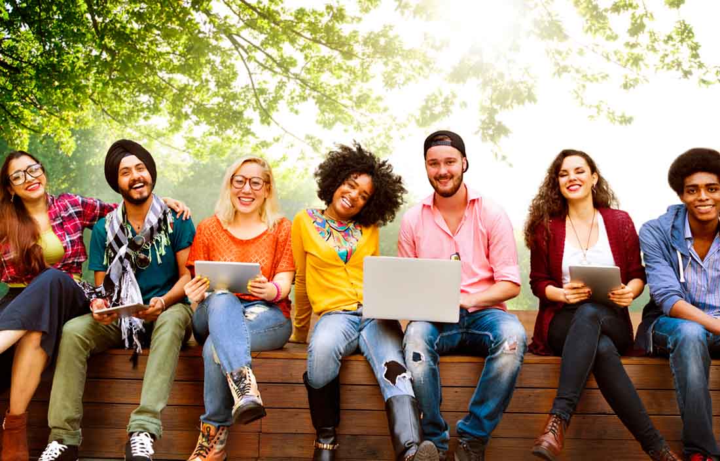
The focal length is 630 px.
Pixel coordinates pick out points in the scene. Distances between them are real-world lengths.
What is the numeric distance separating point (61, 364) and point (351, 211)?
4.32ft

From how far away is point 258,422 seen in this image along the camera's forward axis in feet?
8.77

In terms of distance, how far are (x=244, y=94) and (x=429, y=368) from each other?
4.58 metres

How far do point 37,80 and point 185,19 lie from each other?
147 cm

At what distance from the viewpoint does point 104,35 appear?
5.95 m

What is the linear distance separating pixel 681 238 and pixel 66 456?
2641 mm

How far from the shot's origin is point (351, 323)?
2.57 metres

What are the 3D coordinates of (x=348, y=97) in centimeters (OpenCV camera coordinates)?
(-11, -129, 619)

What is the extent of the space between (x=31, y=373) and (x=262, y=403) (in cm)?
90

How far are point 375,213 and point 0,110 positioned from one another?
4565mm

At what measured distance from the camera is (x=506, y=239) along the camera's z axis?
8.92 ft

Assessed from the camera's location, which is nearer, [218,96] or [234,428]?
[234,428]

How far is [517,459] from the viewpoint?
8.75ft

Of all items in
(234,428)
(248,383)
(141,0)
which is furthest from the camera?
(141,0)

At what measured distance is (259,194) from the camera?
112 inches

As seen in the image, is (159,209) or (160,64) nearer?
(159,209)

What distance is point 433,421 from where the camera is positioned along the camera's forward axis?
2357mm

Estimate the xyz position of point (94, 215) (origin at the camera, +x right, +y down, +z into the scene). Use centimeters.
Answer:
(-125, -7, 300)

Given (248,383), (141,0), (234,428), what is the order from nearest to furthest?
(248,383), (234,428), (141,0)

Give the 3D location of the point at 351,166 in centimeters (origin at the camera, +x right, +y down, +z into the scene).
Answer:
(-4, -30, 294)

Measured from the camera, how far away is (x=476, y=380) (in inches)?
104

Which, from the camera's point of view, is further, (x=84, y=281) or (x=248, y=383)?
(x=84, y=281)

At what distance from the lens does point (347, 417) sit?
2.64 meters
